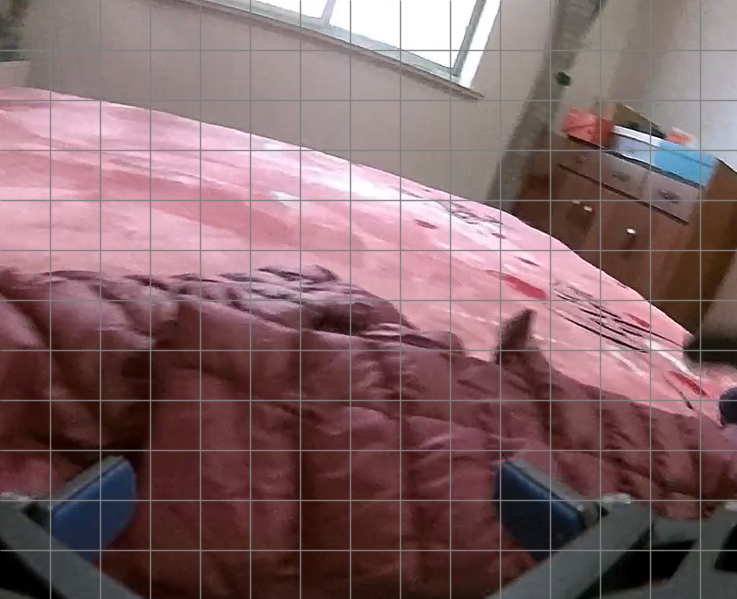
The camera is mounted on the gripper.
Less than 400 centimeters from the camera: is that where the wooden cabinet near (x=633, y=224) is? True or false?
True
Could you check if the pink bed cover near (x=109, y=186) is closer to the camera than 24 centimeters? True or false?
False
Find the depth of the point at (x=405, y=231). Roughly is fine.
~75 centimeters
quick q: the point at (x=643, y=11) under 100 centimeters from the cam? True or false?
False
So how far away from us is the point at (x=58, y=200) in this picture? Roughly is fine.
~46 centimeters
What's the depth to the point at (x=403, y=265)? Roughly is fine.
~60 centimeters
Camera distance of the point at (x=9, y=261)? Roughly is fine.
~33 centimeters
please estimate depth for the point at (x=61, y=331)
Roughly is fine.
~19 centimeters
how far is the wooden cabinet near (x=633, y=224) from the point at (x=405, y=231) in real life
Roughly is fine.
~143 centimeters
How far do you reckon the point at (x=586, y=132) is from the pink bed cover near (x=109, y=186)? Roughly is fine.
~205 centimeters
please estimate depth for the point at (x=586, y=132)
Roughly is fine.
~213 centimeters
